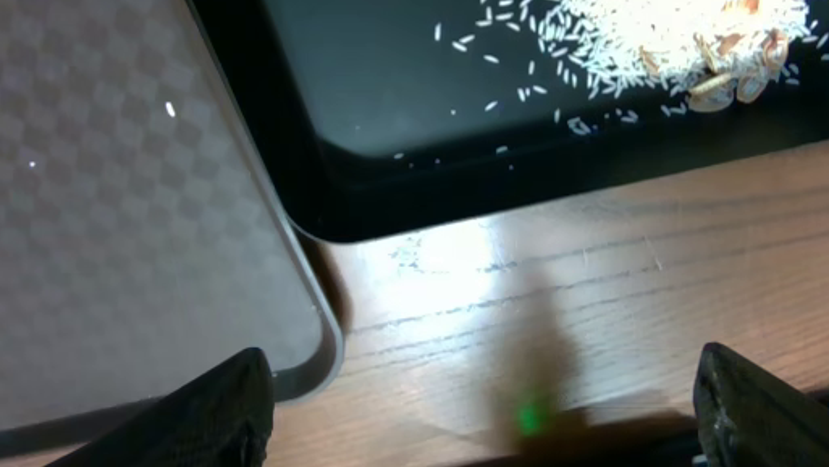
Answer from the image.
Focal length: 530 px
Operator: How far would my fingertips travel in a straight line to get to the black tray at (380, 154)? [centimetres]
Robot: 17.4
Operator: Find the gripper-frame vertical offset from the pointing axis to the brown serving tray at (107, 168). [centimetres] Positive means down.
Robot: 2.1
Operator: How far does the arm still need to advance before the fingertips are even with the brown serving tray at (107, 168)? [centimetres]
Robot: 16.6
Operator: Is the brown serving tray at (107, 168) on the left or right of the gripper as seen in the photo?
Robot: left
